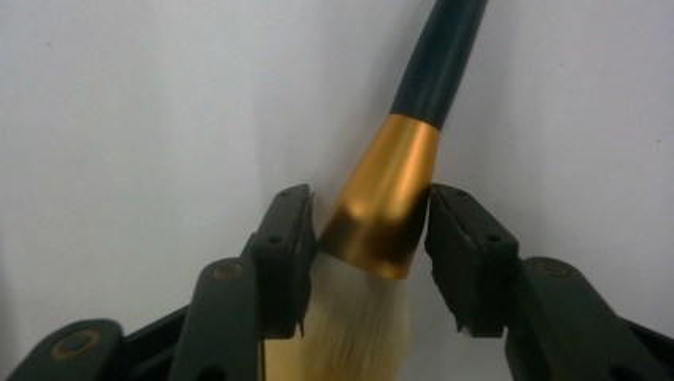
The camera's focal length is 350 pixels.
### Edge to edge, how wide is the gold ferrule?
Looks like 0.8 inches.

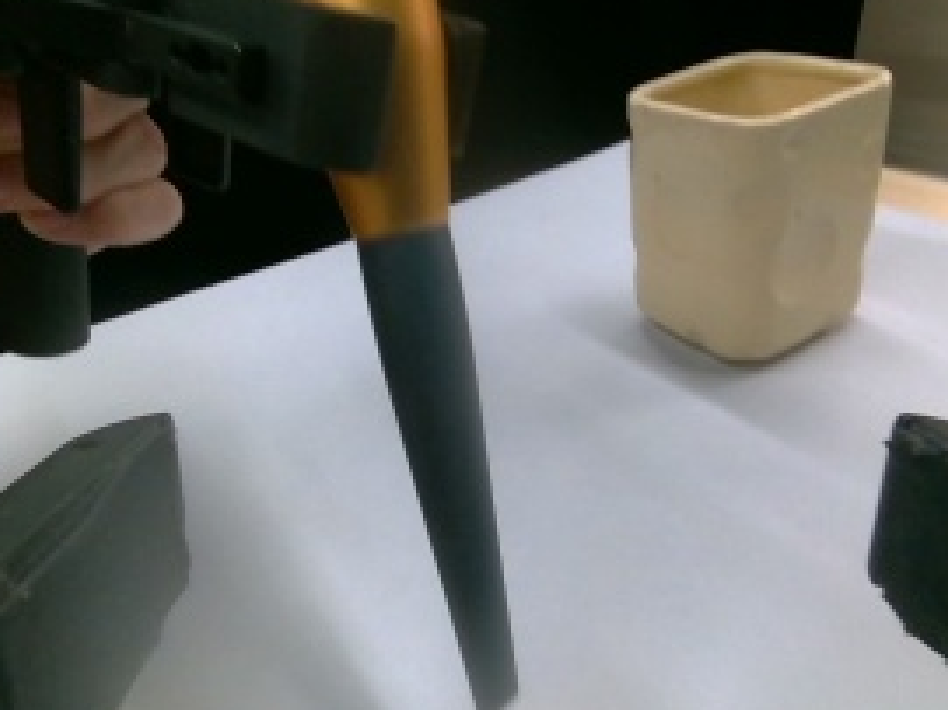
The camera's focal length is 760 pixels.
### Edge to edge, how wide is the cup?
Looks like 3.8 inches.

